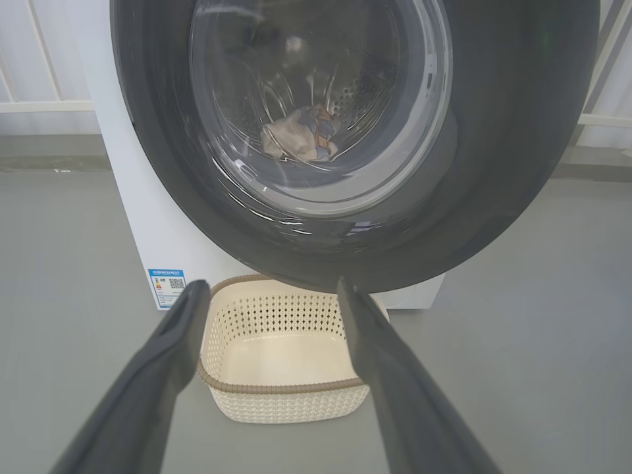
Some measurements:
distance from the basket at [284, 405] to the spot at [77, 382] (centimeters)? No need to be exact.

37 centimetres.

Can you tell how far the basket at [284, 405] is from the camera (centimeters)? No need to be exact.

41 centimetres.

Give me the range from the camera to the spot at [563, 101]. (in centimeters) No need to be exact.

24 centimetres.

